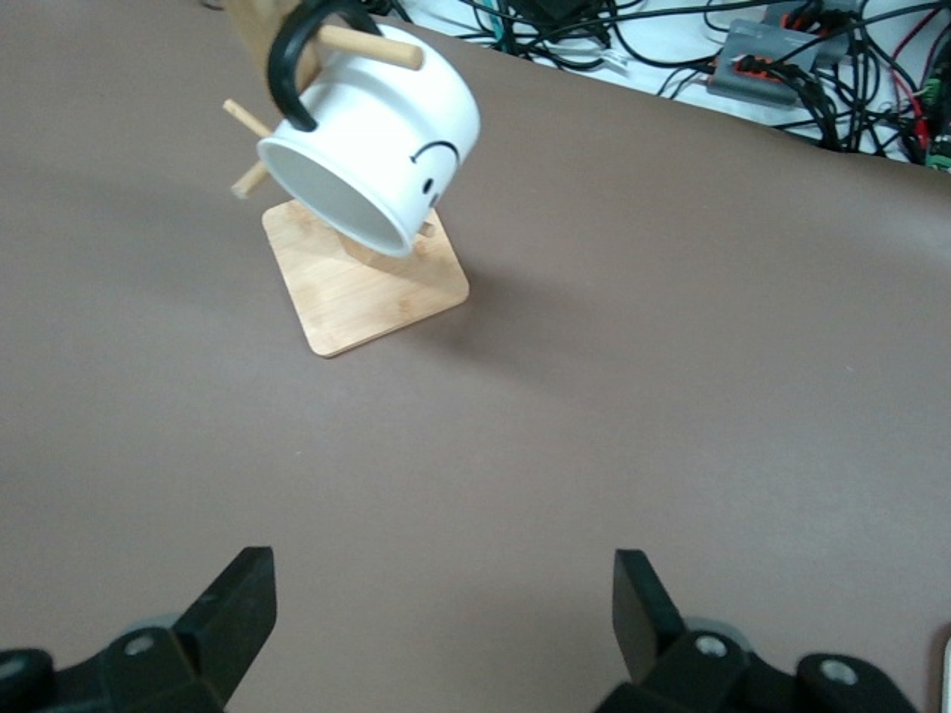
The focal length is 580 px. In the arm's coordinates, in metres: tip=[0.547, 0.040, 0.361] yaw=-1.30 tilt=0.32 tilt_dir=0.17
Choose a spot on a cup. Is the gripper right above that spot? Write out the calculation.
Cup: at (394, 141)
Going straight down, the gripper lands at: (457, 526)
Error right in the picture ~ -0.027 m
Error up in the picture ~ 0.192 m
Picture right, in the arm's axes = (cos(yaw), sin(yaw)) = (cos(-1.30), sin(-1.30)) = (0.267, -0.964)
Picture up, in the arm's axes = (-sin(yaw), cos(yaw)) = (0.964, 0.267)
Move = error right * picture right + error up * picture up = -0.027 * (0.267, -0.964) + 0.192 * (0.964, 0.267) = (0.178, 0.077) m
New position = tip + move = (0.547, 0.040) + (0.178, 0.077) = (0.725, 0.117) m
Distance to move = sqrt(0.178**2 + 0.077**2) = 0.194 m
Lined up (within 0.02 m)? 0.194 >= 0.02, so no
